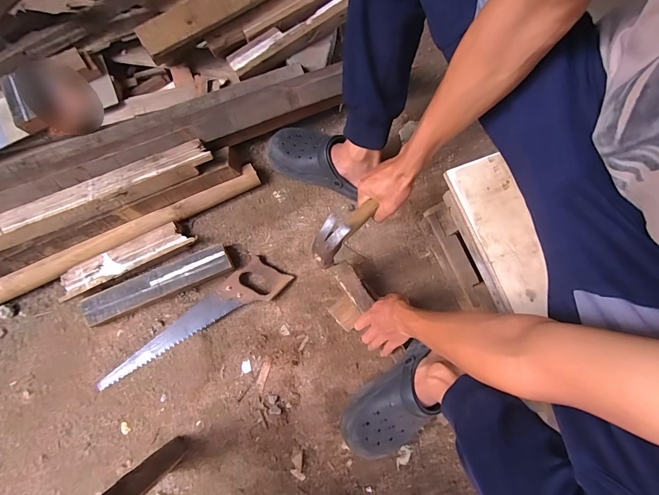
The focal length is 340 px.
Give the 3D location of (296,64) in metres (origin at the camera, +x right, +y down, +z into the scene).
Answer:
(-0.073, -0.401, 0.755)

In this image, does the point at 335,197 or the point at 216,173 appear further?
the point at 335,197

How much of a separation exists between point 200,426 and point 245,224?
41.9 centimetres

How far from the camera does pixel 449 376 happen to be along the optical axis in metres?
0.525

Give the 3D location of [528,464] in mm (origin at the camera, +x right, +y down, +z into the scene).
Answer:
(182, 198, 315)

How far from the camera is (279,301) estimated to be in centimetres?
75.0

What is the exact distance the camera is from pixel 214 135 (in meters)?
0.701

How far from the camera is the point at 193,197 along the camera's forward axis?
0.722 metres

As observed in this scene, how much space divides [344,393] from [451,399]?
0.286m

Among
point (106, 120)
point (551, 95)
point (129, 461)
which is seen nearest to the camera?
point (551, 95)

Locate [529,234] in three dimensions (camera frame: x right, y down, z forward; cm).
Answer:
(30.6, -2.0, 52.8)

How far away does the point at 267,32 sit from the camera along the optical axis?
2.460 ft

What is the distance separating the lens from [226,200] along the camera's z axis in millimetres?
766

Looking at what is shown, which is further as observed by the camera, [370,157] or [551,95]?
[370,157]

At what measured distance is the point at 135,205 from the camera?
686mm

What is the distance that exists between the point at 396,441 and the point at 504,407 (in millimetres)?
276

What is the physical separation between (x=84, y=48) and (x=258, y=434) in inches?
34.95

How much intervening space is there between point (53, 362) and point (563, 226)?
2.981 ft

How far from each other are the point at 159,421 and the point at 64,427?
18.0cm

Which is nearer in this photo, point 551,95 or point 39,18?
point 551,95

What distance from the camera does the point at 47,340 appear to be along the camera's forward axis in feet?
2.292

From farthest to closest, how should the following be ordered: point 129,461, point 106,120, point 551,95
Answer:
1. point 106,120
2. point 129,461
3. point 551,95

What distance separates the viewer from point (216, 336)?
72.7 cm
